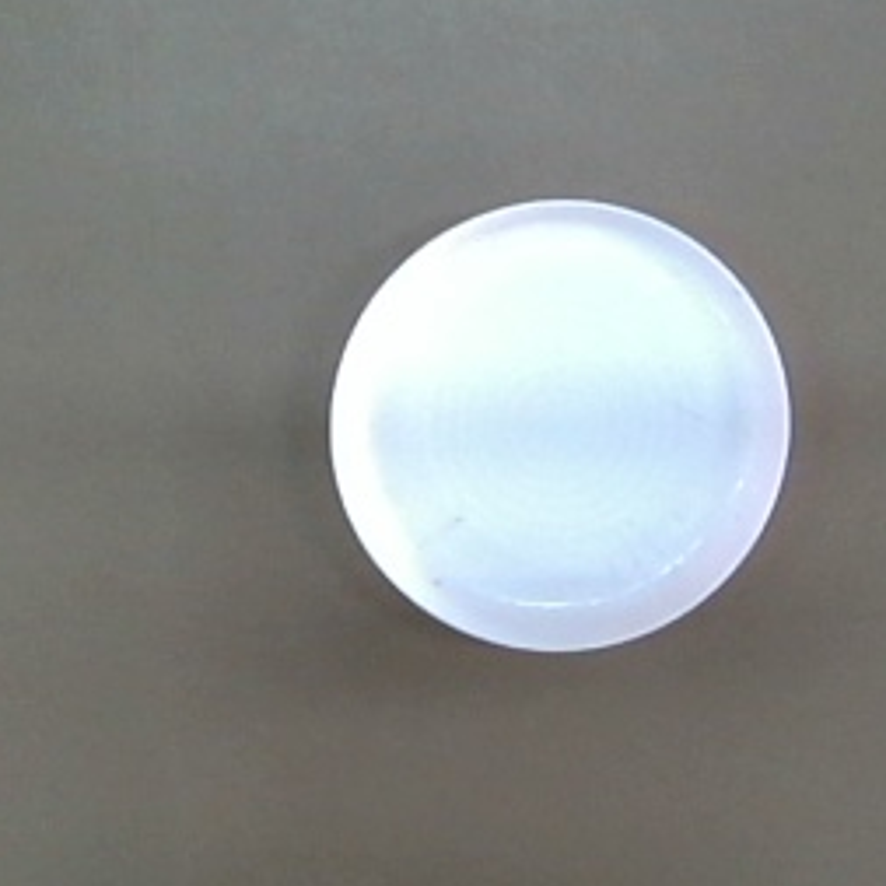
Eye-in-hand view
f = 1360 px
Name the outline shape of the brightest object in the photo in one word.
Circle
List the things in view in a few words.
A pale round dish, a plain grey-brown surface
Across, is the item at (558, 428) bigger than 30 cm? True or false?
False
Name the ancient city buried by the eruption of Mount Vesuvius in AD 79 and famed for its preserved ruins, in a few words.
Pompeii, in Italy
Let me know the depth of the item at (558, 428).
56.2 cm
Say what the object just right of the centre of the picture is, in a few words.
A shiny white plate or shallow dish
